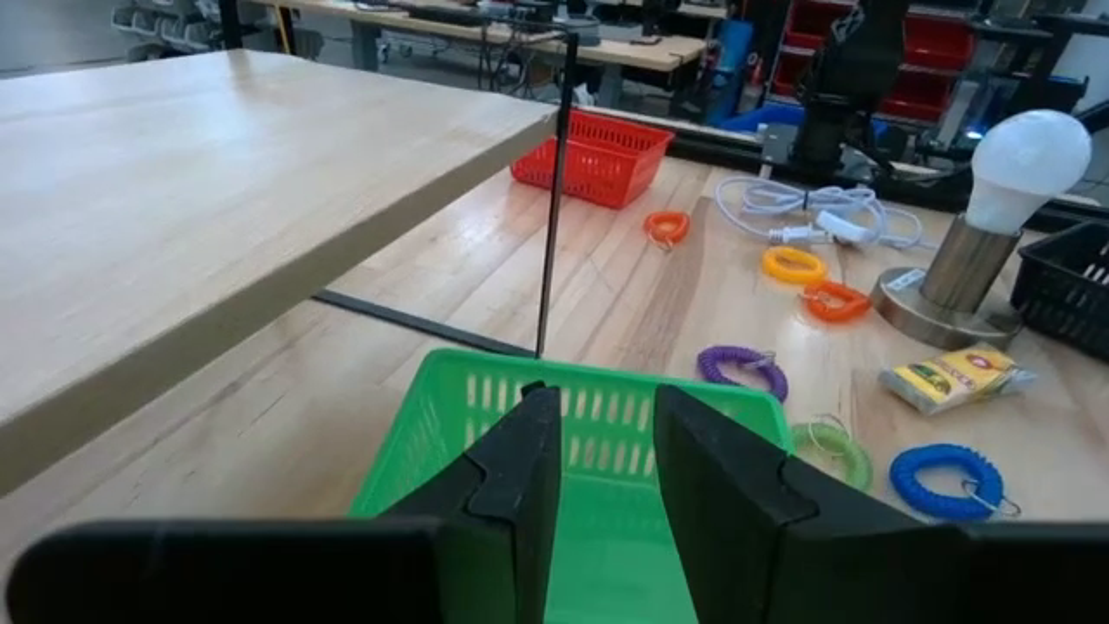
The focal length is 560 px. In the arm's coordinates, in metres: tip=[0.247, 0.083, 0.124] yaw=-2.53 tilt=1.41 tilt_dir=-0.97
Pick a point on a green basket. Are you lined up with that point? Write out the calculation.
Green basket: pixel (617, 579)
Going straight down, the gripper lands: below the image
Error right in the image ≈ 0.021 m
Error up in the image ≈ 0.062 m
Image right, in the arm's axes = (cos(yaw), sin(yaw)) = (cos(-2.53), sin(-2.53)) = (-0.819, -0.574)
Image up, in the arm's axes = (-sin(yaw), cos(yaw)) = (0.574, -0.819)
Move = error right · image right + error up · image up = 0.021 · (-0.819, -0.574) + 0.062 · (0.574, -0.819) = (0.018, -0.063) m
Goal = tip + move = (0.247, 0.083) + (0.018, -0.063) = (0.265, 0.020) m
Distance to move = √(0.018² + (-0.063)²) = 0.066 m
Lined up (within 0.02 m)? 0.066 ≥ 0.02, so no
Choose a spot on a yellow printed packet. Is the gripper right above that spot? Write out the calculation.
Yellow printed packet: pixel (976, 373)
Going straight down, the gripper lands: below the image
Error right in the image ≈ 0.251 m
Error up in the image ≈ 0.193 m
Image right, in the arm's axes = (cos(yaw), sin(yaw)) = (cos(-2.53), sin(-2.53)) = (-0.819, -0.574)
Image up, in the arm's axes = (-sin(yaw), cos(yaw)) = (0.574, -0.819)
Move = error right · image right + error up · image up = 0.251 · (-0.819, -0.574) + 0.193 · (0.574, -0.819) = (-0.095, -0.302) m
Goal = tip + move = (0.247, 0.083) + (-0.095, -0.302) = (0.152, -0.219) m
Distance to move = √((-0.095)² + (-0.302)²) = 0.317 m
Lined up (within 0.02 m)? 0.317 ≥ 0.02, so no
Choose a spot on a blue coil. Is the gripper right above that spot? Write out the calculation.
Blue coil: pixel (938, 456)
Going straight down, the gripper lands: below the image
Error right in the image ≈ 0.198 m
Error up in the image ≈ 0.135 m
Image right, in the arm's axes = (cos(yaw), sin(yaw)) = (cos(-2.53), sin(-2.53)) = (-0.819, -0.574)
Image up, in the arm's axes = (-sin(yaw), cos(yaw)) = (0.574, -0.819)
Move = error right · image right + error up · image up = 0.198 · (-0.819, -0.574) + 0.135 · (0.574, -0.819) = (-0.085, -0.224) m
Goal = tip + move = (0.247, 0.083) + (-0.085, -0.224) = (0.162, -0.141) m
Distance to move = √((-0.085)² + (-0.224)²) = 0.240 m
Lined up (within 0.02 m)? 0.240 ≥ 0.02, so no
